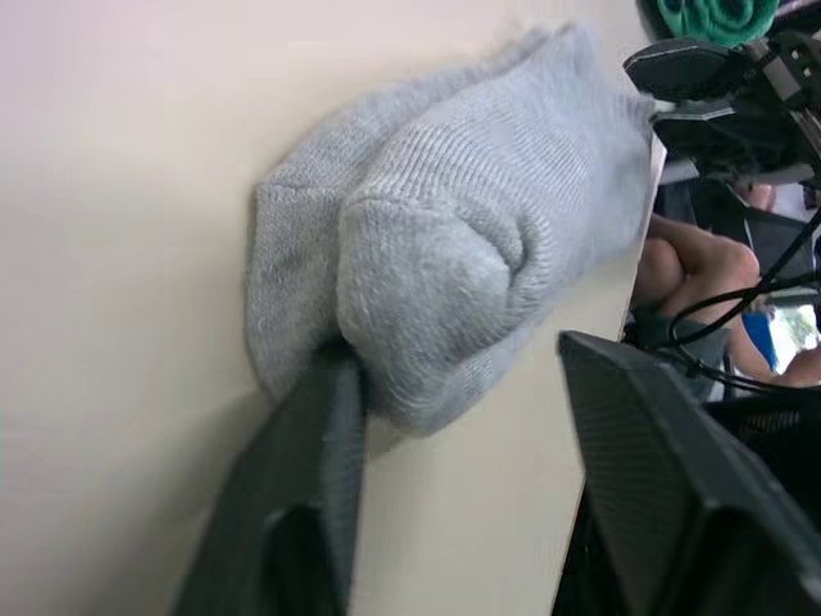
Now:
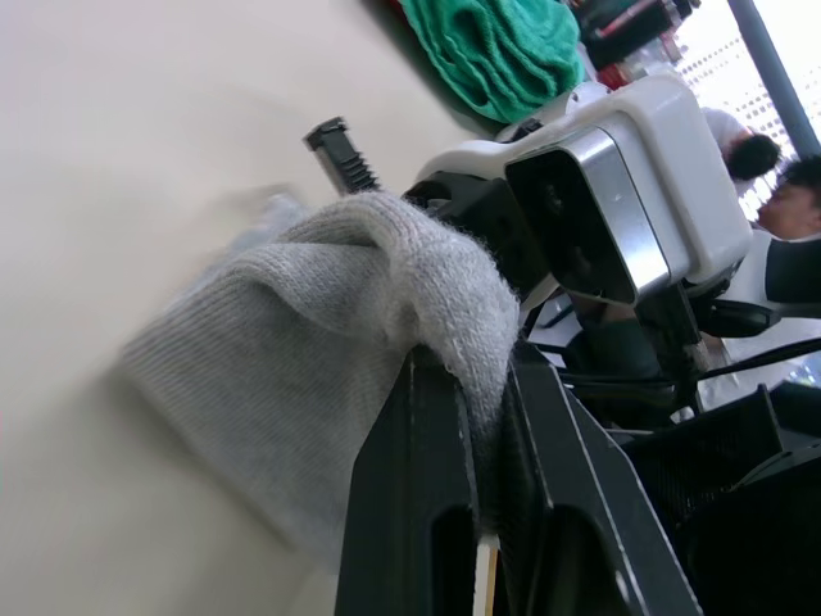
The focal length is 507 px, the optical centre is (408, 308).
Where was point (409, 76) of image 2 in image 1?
out of view
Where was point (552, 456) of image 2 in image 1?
on the gripper
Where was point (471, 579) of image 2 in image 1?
on the gripper
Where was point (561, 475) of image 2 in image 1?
on the gripper
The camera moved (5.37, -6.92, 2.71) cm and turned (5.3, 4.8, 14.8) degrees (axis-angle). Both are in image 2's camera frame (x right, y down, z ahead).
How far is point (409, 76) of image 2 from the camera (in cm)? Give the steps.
Same point in image 1: out of view, so can't triangulate
Depth ≈ 33.7 cm
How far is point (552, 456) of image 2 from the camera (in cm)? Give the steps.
Same point in image 1: it moves with the camera, so can't triangulate
Depth ≈ 6.2 cm
